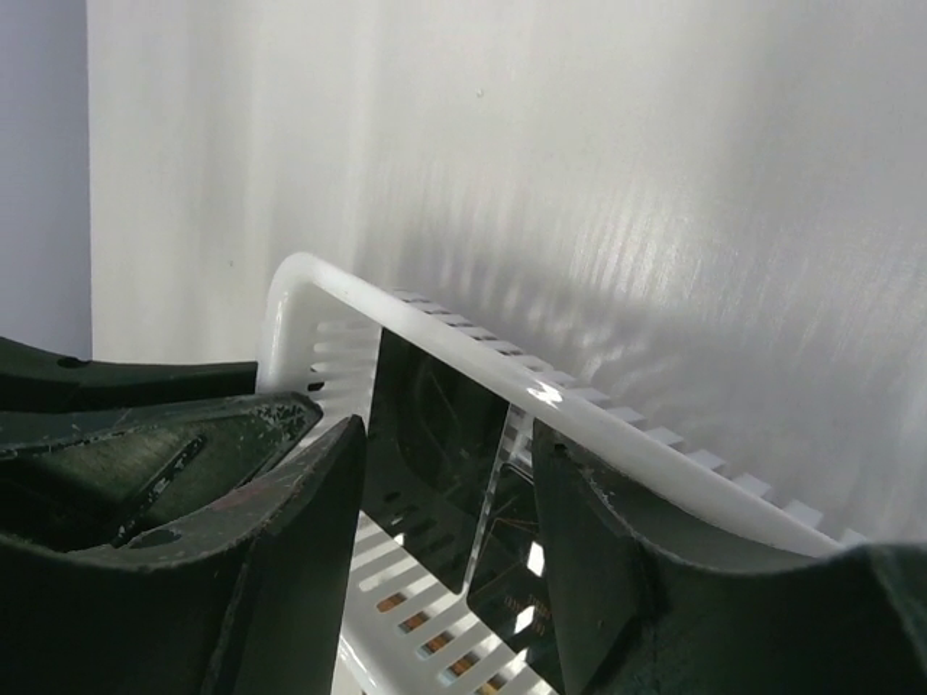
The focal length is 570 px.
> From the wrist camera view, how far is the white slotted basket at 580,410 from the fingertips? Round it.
5 cm
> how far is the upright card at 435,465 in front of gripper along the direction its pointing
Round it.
1 cm
